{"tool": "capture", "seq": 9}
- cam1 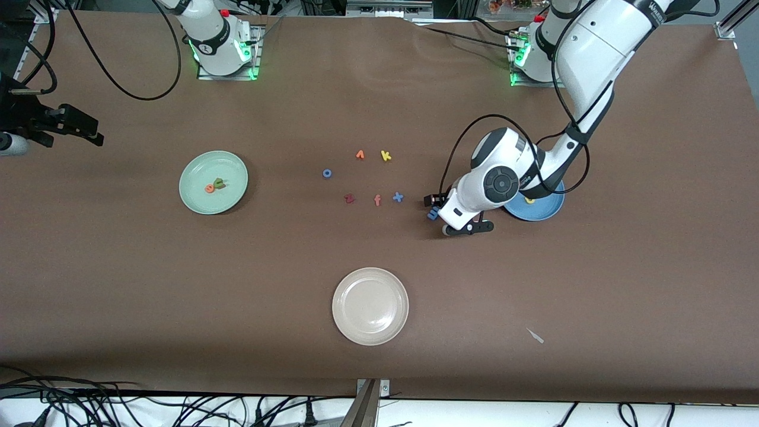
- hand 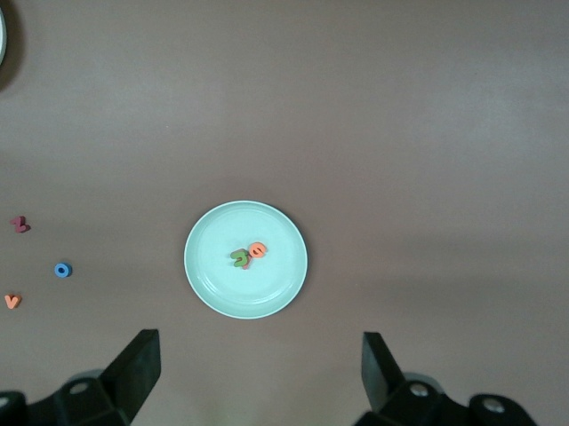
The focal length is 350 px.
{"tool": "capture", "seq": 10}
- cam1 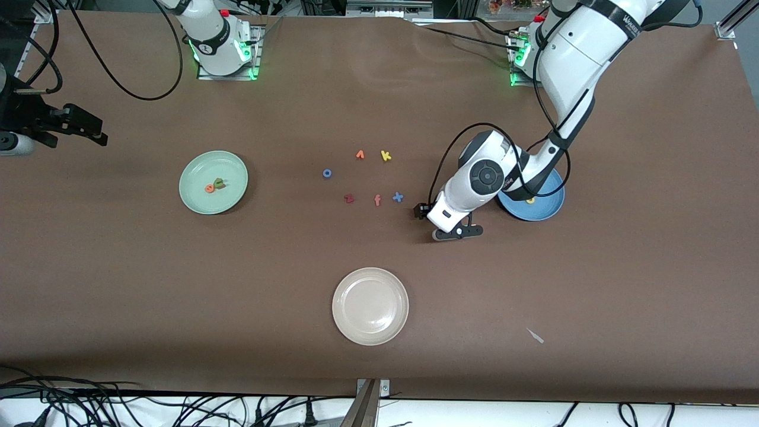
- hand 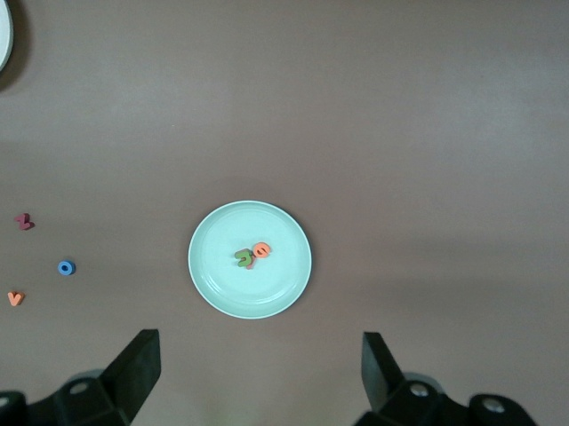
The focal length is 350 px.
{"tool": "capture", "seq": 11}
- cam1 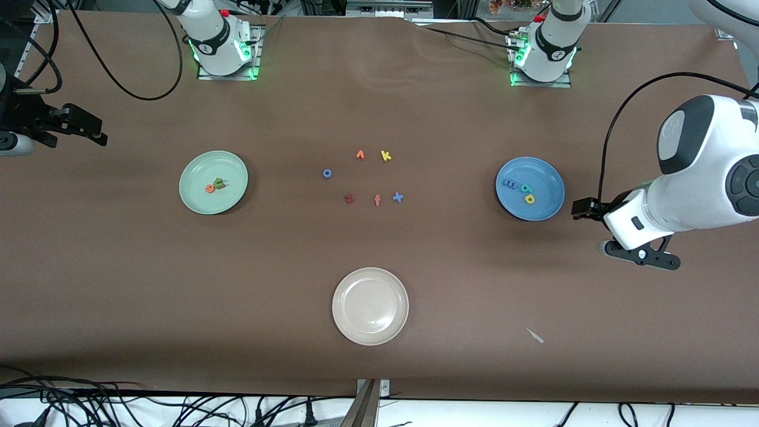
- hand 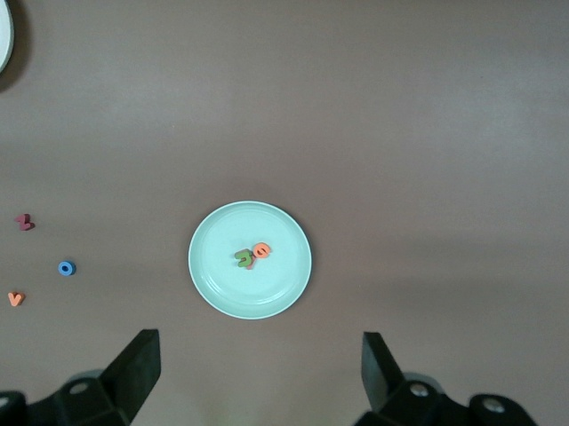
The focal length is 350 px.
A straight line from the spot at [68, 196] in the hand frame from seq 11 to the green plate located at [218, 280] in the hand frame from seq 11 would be 28.9 cm long.
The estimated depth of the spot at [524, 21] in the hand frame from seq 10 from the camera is 49.7 cm.
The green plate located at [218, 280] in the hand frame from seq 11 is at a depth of 58.2 cm.
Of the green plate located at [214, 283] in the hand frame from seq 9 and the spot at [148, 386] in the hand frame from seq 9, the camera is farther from the green plate located at [214, 283] in the hand frame from seq 9.
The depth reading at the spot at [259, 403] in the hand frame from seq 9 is 62.6 cm.
